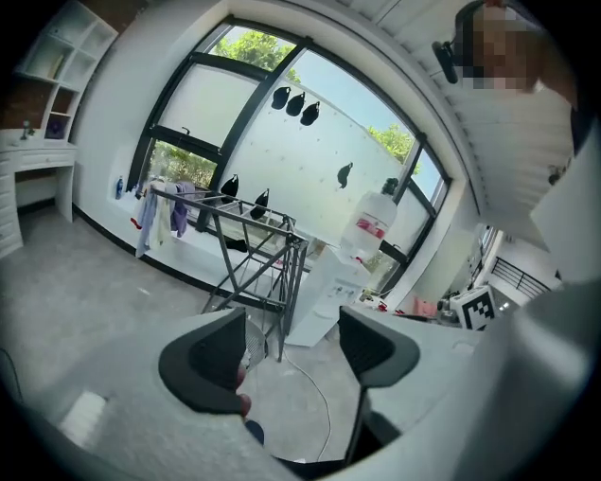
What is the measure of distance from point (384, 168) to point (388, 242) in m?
0.916

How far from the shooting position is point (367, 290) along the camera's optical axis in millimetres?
1627

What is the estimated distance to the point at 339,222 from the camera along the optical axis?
1.484 metres

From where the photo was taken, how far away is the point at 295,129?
3.541 feet

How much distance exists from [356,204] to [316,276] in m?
0.916

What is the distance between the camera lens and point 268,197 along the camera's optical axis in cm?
126.0

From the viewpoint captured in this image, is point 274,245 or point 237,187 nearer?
point 237,187

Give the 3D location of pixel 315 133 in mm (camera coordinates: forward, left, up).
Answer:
(1120, -141, 978)

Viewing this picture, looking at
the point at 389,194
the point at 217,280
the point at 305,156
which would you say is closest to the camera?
the point at 389,194

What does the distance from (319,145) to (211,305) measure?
165.9cm

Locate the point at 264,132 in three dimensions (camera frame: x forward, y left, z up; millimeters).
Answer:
(1043, 308, 939)

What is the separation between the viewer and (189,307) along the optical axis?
85.1cm

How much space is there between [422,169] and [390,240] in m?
1.108

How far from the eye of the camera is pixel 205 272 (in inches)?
39.76

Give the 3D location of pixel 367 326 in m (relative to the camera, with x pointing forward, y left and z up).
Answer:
(0.061, -0.033, -0.042)

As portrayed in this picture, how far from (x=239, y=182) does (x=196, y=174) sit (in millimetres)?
415

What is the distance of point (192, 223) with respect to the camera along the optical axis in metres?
1.117

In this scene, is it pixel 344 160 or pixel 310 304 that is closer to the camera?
pixel 310 304

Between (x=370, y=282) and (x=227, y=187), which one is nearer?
(x=227, y=187)

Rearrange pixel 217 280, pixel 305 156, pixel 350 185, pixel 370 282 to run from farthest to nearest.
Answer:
pixel 370 282
pixel 350 185
pixel 305 156
pixel 217 280

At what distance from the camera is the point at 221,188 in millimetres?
1082

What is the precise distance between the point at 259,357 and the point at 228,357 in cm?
81.6

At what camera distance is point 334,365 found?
39.68 inches
